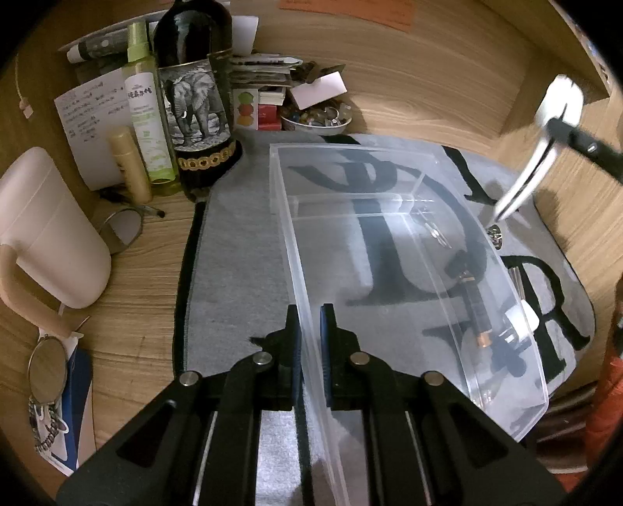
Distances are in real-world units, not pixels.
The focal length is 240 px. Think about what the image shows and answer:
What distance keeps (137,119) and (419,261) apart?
322 millimetres

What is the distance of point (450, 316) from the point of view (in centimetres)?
19.1

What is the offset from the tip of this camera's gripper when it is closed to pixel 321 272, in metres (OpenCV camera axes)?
(0.009, -0.017, 0.072)

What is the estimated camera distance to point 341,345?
0.086 meters

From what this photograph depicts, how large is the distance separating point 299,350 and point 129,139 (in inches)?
10.10

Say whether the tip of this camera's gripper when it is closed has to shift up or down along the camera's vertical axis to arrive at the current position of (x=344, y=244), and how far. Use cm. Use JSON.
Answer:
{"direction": "up", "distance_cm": 4.1}

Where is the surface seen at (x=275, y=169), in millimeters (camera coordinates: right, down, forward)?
(-26, -59, 164)

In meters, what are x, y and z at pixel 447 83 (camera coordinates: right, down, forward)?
(0.253, -0.315, 0.310)

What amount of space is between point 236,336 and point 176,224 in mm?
142

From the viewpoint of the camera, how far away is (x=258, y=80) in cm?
20.8

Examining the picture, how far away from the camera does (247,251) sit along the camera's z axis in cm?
20.5

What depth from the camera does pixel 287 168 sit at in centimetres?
19.2

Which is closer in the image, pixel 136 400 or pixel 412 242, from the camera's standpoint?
pixel 136 400

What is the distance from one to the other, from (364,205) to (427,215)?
68 mm

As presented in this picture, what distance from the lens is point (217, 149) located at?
19.9cm

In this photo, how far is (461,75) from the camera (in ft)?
0.953

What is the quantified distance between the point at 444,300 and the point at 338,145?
0.171m

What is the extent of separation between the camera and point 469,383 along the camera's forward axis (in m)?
0.154

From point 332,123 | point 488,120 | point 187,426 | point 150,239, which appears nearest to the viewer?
point 187,426

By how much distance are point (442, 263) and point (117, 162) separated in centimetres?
36.2

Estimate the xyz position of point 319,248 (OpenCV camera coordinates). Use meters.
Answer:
(0.007, -0.002, 0.216)

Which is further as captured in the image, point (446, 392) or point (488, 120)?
point (488, 120)

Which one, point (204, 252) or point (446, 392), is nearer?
point (446, 392)

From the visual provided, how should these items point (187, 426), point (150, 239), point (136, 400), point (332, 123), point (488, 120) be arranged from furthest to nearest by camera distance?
point (488, 120), point (332, 123), point (150, 239), point (136, 400), point (187, 426)

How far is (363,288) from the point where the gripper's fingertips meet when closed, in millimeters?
81

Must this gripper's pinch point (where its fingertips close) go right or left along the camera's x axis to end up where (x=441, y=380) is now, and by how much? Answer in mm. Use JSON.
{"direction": "right", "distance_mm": 42}

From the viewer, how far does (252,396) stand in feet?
0.197
